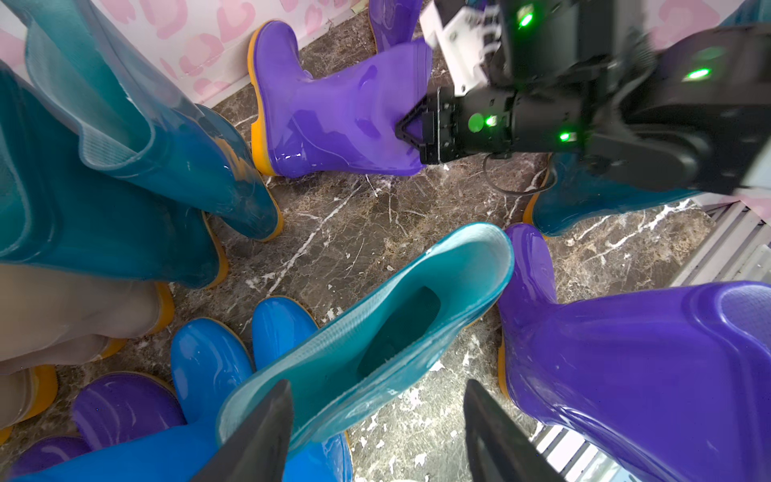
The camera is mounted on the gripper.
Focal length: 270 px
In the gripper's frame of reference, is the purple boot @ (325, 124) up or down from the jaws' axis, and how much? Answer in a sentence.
For the arm to point straight at the purple boot @ (325, 124), its up/down shift in the gripper's own frame is 5.3 centimetres up.
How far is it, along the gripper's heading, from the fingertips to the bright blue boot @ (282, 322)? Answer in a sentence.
The approach-axis offset between the TCP and the bright blue boot @ (282, 322) is 20.6 centimetres.
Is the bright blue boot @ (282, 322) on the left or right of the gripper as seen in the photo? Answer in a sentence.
Aligning the TCP with the bright blue boot @ (282, 322) requires a shift to the left.
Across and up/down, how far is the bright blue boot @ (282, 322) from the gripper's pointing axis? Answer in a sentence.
In the gripper frame, pointing the fingers straight at the bright blue boot @ (282, 322) calls for a shift of 12.2 centimetres to the left and 15.9 centimetres down.
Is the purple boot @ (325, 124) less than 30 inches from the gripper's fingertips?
yes
